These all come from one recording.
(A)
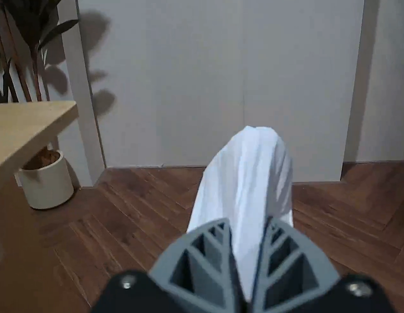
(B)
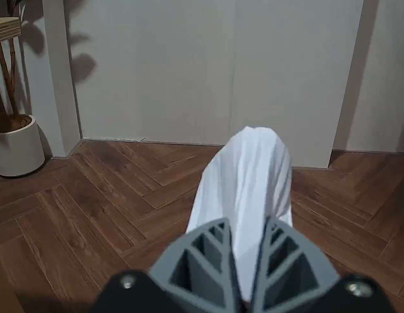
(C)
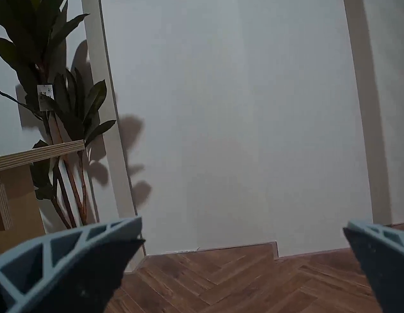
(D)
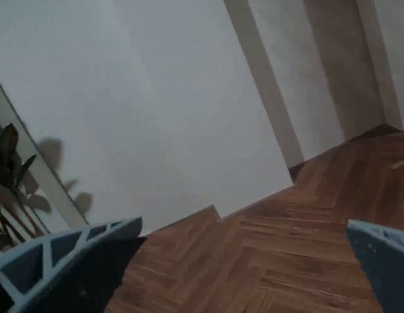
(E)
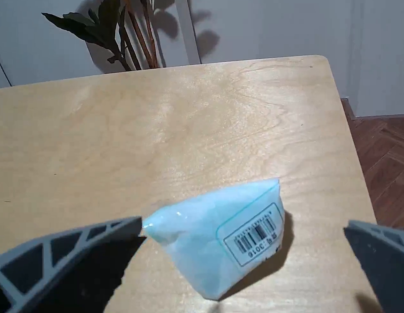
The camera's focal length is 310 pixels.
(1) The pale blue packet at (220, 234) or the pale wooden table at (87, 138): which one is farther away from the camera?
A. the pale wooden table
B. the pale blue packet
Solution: A
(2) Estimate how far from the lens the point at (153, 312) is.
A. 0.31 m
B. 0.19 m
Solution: B
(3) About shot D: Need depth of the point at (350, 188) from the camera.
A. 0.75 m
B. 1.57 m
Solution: B
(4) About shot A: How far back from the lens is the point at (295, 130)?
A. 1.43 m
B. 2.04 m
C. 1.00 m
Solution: A
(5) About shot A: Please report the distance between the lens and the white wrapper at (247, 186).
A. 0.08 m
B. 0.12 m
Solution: B
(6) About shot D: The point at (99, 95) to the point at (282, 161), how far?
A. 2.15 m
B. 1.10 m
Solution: B
